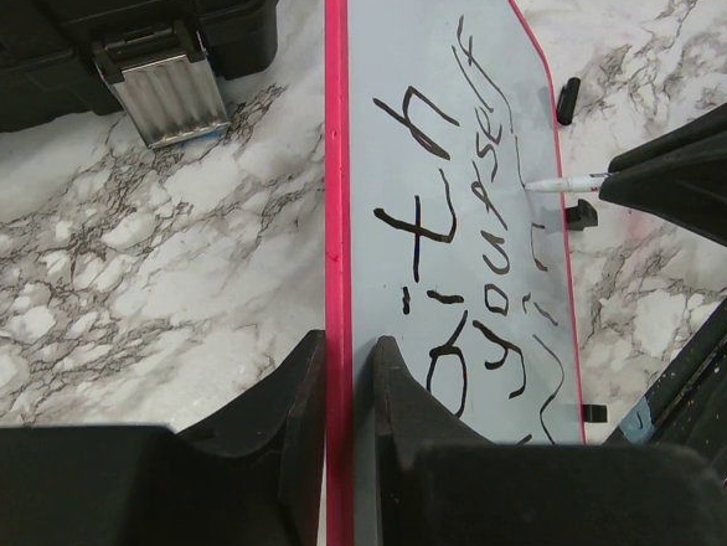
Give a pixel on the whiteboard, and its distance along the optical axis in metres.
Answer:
[489,96], 0.268 metres

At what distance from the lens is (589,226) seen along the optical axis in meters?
0.384

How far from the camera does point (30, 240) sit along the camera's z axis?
13.99 inches

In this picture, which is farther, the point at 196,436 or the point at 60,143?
the point at 60,143

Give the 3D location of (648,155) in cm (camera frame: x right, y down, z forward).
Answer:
(14.8, -6.1, 25.0)

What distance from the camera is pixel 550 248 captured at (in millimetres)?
337

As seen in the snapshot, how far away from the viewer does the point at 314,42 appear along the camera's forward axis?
406 millimetres

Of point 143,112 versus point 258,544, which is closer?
point 258,544

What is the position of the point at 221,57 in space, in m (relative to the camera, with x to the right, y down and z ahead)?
(-0.103, -0.156, 0.355)

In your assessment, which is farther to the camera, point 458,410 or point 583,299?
point 583,299

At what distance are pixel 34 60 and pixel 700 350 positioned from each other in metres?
0.504

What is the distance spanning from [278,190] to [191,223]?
2.76 inches

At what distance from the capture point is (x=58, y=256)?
35.5cm

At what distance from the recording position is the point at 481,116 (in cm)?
25.5

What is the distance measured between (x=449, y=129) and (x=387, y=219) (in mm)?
76

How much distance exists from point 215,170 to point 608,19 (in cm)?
37.2

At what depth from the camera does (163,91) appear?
33.4 cm

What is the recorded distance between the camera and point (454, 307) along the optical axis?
0.645ft
